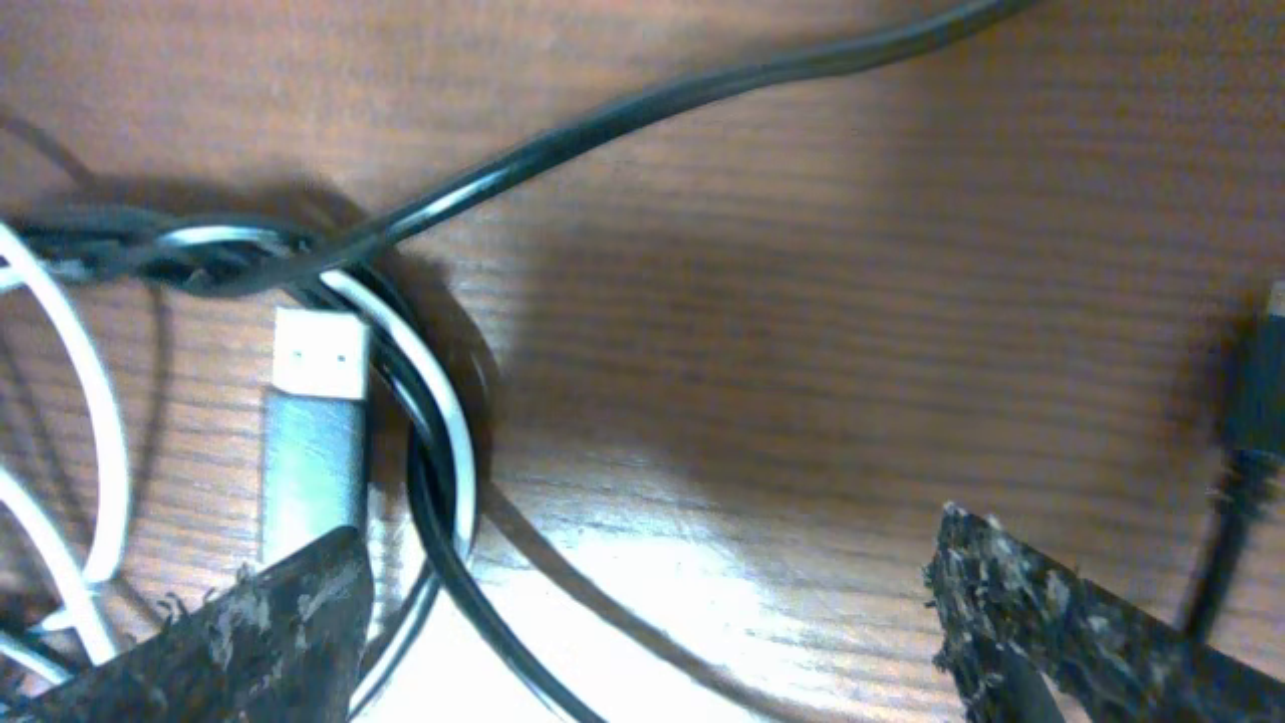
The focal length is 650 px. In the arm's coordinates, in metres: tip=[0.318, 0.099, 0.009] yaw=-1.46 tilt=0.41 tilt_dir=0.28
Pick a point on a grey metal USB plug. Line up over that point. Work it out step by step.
Grey metal USB plug: at (314, 410)
Spot straight below the gripper: (644, 555)
Error right in the image: about -0.056 m
Error up in the image: about 0.025 m
Image right, in the arm's axes = (cos(yaw), sin(yaw)) = (cos(-1.46), sin(-1.46)) = (0.111, -0.994)
Image up, in the arm's axes = (-sin(yaw), cos(yaw)) = (0.994, 0.111)
Move = error right * image right + error up * image up = -0.056 * (0.111, -0.994) + 0.025 * (0.994, 0.111) = (0.019, 0.058) m
Goal = tip + move = (0.318, 0.099) + (0.019, 0.058) = (0.337, 0.157) m
Length of the move = sqrt(0.019^2 + 0.058^2) = 0.061 m
Lined up to begin with (within 0.02 m)? 0.061 >= 0.02, so no
